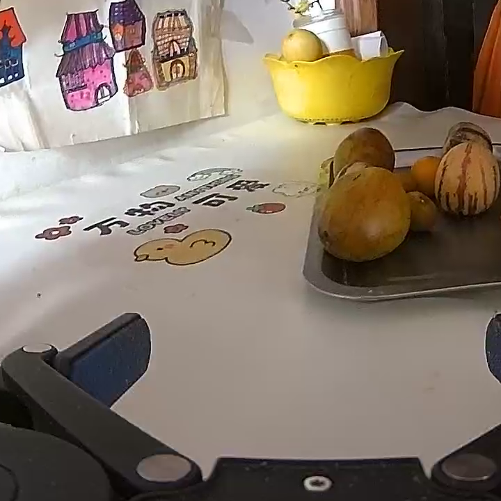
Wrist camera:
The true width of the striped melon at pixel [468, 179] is 5 cm.
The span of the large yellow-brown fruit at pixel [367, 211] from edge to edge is 5 cm.
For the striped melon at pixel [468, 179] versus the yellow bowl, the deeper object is the yellow bowl.
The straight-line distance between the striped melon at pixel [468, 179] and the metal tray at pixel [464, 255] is 7 cm.
